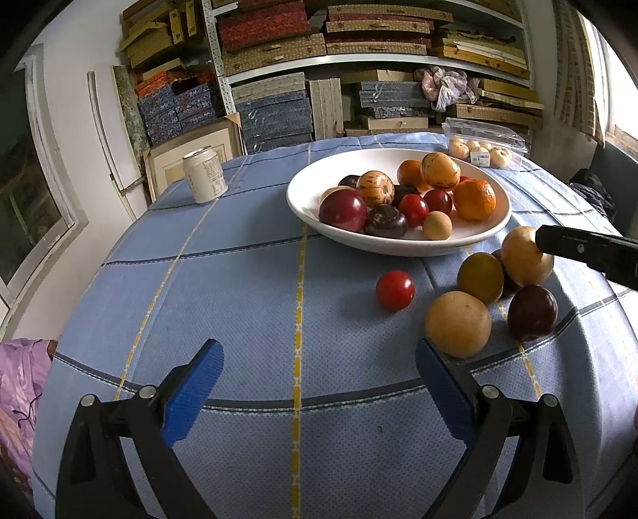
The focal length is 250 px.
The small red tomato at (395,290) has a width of 3 cm.
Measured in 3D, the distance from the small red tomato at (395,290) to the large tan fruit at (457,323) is 5 cm.
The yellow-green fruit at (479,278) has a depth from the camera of 14 cm.
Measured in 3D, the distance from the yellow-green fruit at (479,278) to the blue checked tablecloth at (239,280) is 20 cm.
